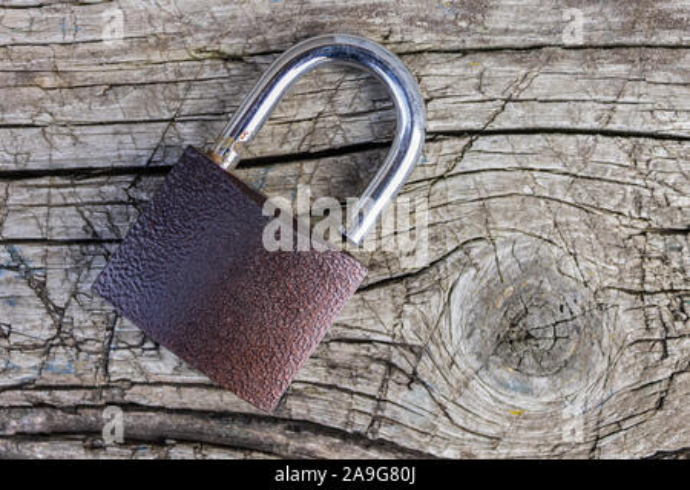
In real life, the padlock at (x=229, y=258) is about 8.5 centimeters long.
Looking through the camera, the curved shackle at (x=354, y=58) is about 22.2 centimeters away.
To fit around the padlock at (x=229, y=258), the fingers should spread 4.9 centimeters.
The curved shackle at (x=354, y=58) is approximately 4.0 centimeters in width.
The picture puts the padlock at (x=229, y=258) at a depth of 22.1 centimeters.
